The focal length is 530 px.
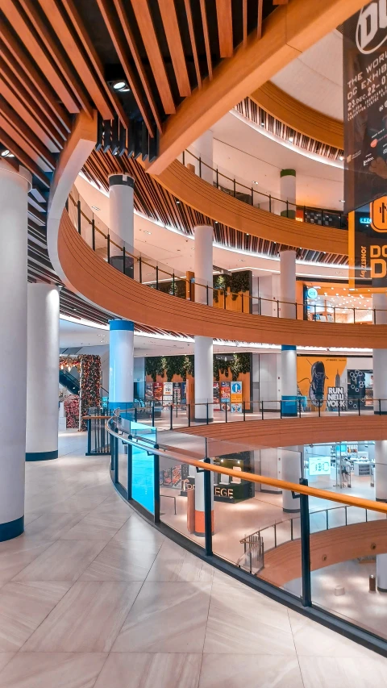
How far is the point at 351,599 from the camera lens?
7.03 meters

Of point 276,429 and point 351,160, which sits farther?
point 276,429

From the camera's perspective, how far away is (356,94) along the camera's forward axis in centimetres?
713

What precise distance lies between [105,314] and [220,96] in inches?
406

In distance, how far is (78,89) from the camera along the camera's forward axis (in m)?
4.10

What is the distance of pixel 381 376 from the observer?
20.9 metres

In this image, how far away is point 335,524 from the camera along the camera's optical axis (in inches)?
217

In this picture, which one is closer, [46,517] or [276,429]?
[46,517]

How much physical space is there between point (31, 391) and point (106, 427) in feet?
12.0

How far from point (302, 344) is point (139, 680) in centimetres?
1830

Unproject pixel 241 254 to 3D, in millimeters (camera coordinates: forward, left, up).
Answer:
(22484, -2050, 3824)

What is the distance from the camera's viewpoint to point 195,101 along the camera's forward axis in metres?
4.06

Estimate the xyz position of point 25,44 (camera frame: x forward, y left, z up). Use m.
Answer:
(3.51, 1.12, 1.99)

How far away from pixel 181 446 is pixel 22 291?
7.25 ft

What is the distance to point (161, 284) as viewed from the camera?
13.9 meters

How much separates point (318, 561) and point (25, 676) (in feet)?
7.82

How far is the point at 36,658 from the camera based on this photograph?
261 centimetres

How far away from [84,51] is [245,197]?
1642 centimetres

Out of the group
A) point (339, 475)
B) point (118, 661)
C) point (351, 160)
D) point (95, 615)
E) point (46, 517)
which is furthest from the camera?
point (351, 160)

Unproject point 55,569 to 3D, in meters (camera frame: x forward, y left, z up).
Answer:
(3.93, 1.03, -1.68)

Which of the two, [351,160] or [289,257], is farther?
[289,257]

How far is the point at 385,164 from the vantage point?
6.61 meters

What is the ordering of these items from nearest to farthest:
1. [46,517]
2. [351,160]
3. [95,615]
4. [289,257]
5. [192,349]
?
[95,615] < [46,517] < [351,160] < [289,257] < [192,349]
